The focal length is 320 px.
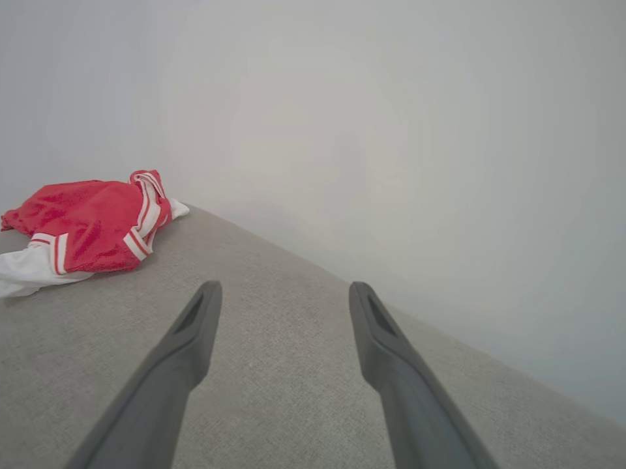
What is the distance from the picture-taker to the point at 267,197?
2.100ft

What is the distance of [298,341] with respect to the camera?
0.983 ft

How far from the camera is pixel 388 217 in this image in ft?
1.70

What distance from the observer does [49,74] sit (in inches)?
25.67

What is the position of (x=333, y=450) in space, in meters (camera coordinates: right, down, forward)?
(0.013, 0.144, 0.216)

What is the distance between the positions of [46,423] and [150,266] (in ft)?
0.62

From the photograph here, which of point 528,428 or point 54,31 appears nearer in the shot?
point 528,428

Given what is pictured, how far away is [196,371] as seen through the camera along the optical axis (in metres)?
0.08

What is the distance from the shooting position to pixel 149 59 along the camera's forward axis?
0.71 m

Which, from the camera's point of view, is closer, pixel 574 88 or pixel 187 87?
pixel 574 88

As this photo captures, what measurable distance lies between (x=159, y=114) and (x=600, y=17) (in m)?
0.78

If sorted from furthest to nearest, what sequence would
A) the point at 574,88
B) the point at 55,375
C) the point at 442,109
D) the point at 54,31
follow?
the point at 54,31
the point at 442,109
the point at 574,88
the point at 55,375

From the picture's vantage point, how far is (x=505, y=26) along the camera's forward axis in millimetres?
365

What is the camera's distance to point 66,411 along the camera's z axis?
20.6 cm

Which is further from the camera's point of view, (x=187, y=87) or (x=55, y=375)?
(x=187, y=87)

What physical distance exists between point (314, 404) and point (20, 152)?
2.793ft

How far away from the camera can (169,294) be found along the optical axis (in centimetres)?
32.5

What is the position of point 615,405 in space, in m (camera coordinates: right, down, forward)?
(0.380, 0.215, 0.426)

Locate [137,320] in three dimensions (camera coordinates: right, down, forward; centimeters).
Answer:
(-16.2, 8.0, 28.6)

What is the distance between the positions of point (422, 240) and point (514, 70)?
0.24 metres

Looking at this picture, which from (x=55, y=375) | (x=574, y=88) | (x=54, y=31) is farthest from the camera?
(x=54, y=31)

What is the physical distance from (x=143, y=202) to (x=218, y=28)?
0.38 meters

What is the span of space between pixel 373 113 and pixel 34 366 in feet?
1.58
